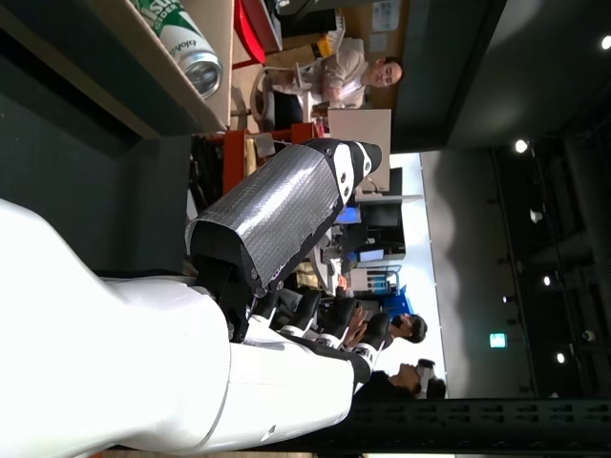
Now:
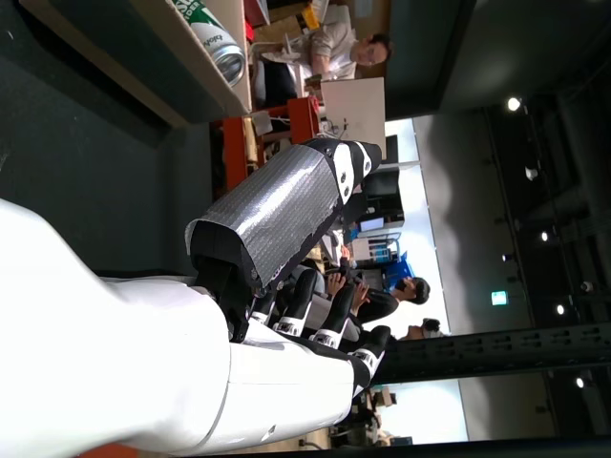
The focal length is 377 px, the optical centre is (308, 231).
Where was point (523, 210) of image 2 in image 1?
[526, 252]
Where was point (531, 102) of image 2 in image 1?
[538, 145]
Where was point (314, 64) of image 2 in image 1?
[325, 95]
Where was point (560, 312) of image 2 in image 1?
[561, 360]
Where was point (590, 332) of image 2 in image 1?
[597, 409]
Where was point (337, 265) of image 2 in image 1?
[332, 295]
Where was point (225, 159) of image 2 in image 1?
[223, 179]
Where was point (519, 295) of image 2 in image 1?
[519, 339]
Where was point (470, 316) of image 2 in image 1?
[467, 356]
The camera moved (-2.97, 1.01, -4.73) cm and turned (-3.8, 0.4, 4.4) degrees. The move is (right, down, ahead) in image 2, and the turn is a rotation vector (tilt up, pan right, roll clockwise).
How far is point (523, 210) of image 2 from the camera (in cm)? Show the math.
Same point in image 1: (526, 252)
Lens distortion: small
Without the rotation = (526, 252) rotated by (3.8, -0.4, -4.4) degrees = (523, 210)
Shift in x = 523 − 523 = 0 px, too small to triangulate
Depth ≈ 538.3 cm
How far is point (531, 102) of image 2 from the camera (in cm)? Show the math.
Same point in image 1: (538, 145)
Lens distortion: small
Without the rotation = (538, 145) rotated by (3.8, -0.4, -4.4) degrees = (530, 101)
Shift in x = 530 − 531 = -1 px, too small to triangulate
Depth ≈ 544.7 cm
